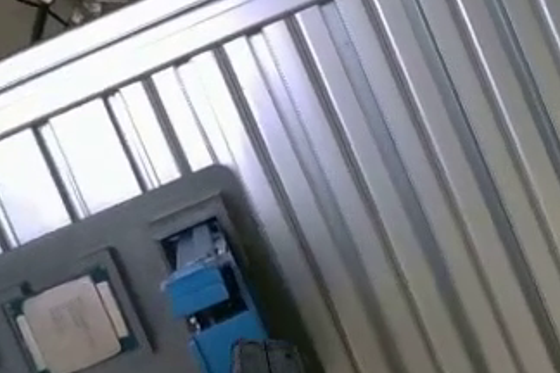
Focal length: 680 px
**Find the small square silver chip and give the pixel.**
[70, 327]

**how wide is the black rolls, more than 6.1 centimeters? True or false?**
I don't see the black rolls anywhere in the frame.

